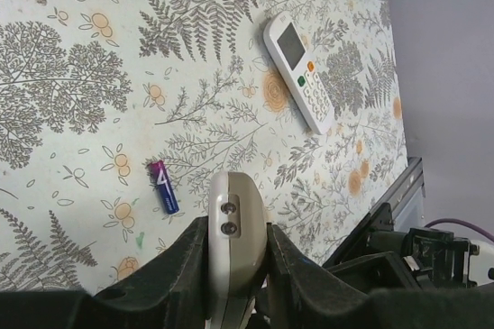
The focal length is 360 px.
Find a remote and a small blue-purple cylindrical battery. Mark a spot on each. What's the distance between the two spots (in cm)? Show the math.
Remote: pixel (292, 59), depth ≈ 36.7 cm
Small blue-purple cylindrical battery: pixel (158, 170), depth ≈ 26.7 cm
Gap across the image ≈ 16.7 cm
Depth gap = 36.7 - 26.7 = 10.0 cm
Total distance = sqrt(gap across the image^2 + depth gap^2) = sqrt(16.7^2 + 10.0^2) = 19.5 cm
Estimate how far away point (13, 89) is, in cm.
20.3
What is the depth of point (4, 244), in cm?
20.2
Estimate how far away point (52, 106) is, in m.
0.219
